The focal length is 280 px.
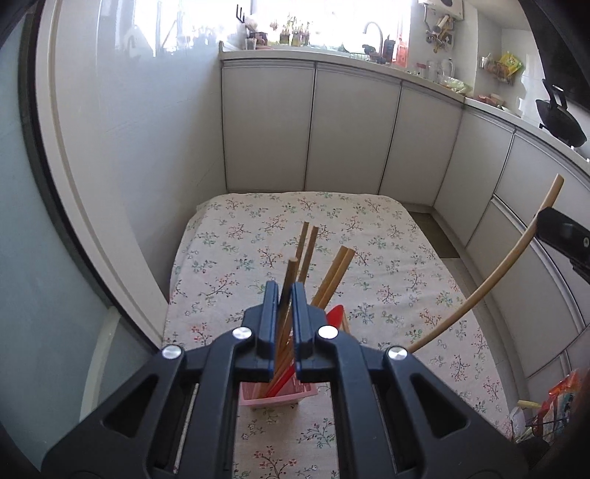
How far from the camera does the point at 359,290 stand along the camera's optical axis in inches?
15.80

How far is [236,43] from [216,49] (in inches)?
12.35

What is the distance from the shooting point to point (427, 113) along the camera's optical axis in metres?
0.815

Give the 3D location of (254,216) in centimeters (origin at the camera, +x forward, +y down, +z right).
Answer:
(55.6, -3.7, -7.3)

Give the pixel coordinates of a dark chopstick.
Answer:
[290,275]

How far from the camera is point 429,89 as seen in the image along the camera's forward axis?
737 millimetres

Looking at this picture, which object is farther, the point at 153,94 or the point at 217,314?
the point at 153,94

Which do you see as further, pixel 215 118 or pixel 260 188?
pixel 260 188

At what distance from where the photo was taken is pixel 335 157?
0.993 meters

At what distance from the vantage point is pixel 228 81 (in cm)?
77.8

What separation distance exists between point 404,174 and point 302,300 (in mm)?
1164

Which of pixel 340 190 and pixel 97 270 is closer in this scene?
pixel 97 270

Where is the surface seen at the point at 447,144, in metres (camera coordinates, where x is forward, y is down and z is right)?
(0.893, -0.454, 0.850)

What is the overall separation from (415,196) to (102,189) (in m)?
1.316

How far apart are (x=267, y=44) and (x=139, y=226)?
4.453 ft

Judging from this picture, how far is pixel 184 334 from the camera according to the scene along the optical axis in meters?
0.297

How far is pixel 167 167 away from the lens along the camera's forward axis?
0.508 metres

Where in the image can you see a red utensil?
(334, 317)

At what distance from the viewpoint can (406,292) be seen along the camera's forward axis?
39.3 centimetres

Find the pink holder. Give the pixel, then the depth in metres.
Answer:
(277,397), 0.170 metres
